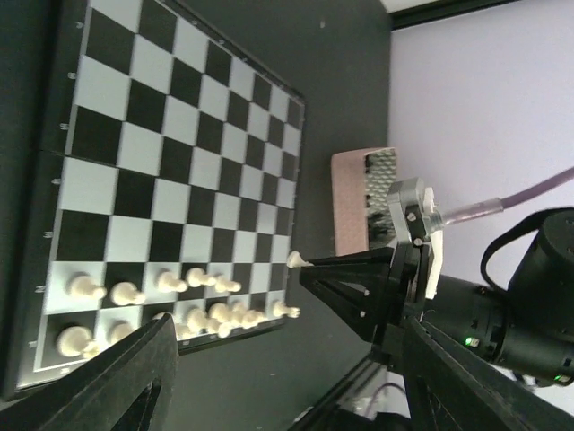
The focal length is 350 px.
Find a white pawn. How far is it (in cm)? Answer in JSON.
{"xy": [124, 294], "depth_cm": 23.9}
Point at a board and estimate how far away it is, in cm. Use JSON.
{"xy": [166, 171], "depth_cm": 27.0}
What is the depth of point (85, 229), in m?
0.221
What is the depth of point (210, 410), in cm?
34.5
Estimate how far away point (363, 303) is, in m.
0.280
